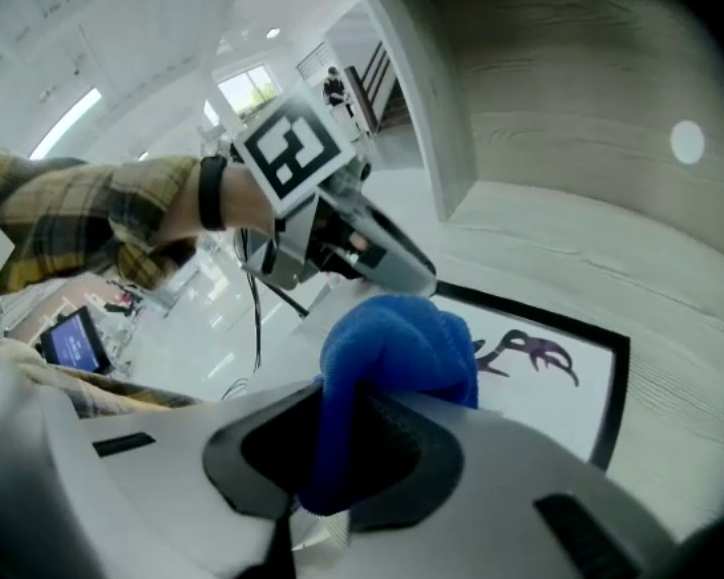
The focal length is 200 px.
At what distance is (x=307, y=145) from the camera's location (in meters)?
0.098

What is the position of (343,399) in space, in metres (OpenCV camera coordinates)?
(-0.009, 0.056, 0.095)

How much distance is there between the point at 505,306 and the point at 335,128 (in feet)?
0.622

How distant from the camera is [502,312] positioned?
0.158 meters

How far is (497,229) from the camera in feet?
0.708

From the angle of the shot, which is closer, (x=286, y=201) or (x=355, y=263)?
(x=286, y=201)

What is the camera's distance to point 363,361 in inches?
3.90

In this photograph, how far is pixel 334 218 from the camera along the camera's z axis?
141 mm

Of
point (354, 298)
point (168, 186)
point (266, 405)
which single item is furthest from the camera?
point (354, 298)

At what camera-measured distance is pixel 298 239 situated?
0.433 ft

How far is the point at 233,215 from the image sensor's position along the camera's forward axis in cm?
13.2

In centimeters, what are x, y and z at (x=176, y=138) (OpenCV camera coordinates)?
(-316.2, -259.8, 203.2)

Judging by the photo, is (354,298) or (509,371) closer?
(509,371)

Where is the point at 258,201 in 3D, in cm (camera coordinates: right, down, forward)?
(-7.6, -6.6, 12.8)

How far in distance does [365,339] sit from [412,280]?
82 mm

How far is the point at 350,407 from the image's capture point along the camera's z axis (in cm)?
9.7

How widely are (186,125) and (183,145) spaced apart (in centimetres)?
36.3

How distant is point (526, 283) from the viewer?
164 millimetres

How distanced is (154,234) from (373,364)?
18.2cm

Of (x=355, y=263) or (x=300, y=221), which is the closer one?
(x=300, y=221)

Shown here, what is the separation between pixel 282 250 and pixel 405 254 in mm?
96

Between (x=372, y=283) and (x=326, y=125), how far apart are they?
16.9 centimetres

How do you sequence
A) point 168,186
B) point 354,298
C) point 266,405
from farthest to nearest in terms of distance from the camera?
point 354,298 > point 168,186 > point 266,405
